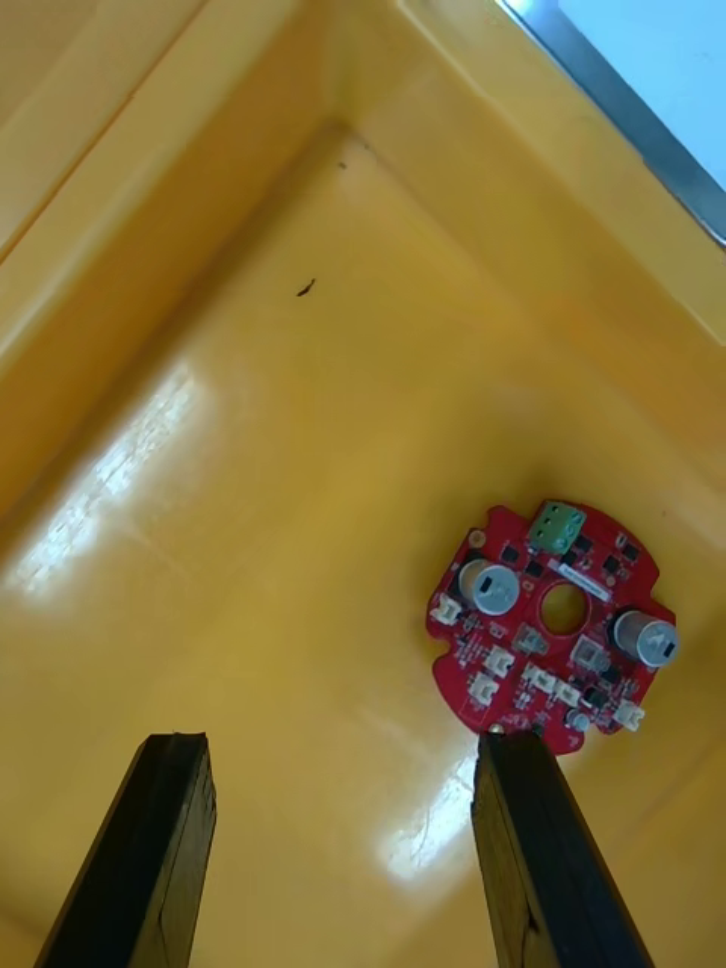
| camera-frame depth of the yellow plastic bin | 19.6 centimetres |
